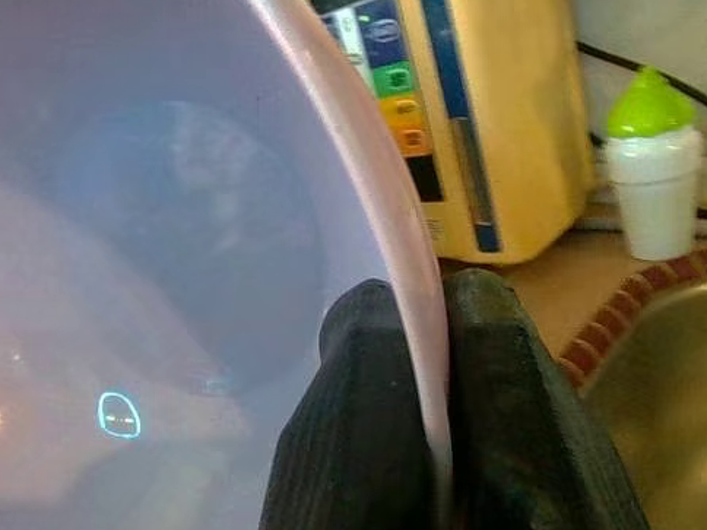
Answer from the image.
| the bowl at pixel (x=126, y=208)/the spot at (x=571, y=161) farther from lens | spot at (x=571, y=161) |
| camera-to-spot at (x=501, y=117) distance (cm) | 34.2 |
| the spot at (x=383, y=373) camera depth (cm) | 6.4 |
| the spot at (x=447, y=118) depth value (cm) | 35.2 |
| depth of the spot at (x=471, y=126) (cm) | 34.4 |
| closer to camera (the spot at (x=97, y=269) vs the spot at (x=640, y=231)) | spot at (x=97, y=269) |
